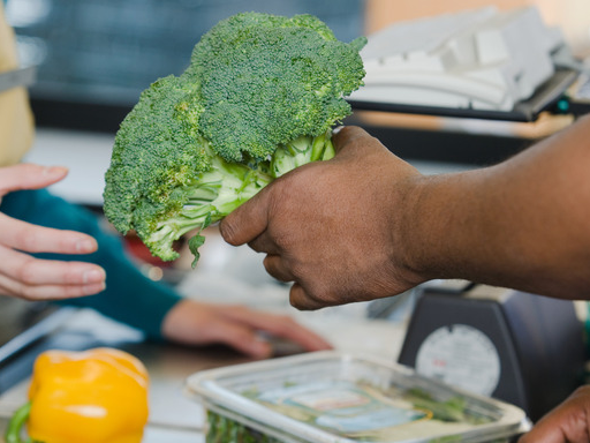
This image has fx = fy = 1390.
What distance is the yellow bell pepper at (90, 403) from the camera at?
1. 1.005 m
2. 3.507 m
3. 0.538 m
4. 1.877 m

1

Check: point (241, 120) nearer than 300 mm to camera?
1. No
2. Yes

1

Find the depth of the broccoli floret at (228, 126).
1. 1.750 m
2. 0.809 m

2

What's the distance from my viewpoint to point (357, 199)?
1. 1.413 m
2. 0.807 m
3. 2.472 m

2

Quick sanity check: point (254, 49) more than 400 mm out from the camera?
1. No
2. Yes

2

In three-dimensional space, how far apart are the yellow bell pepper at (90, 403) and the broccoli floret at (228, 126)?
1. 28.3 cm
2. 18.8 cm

1

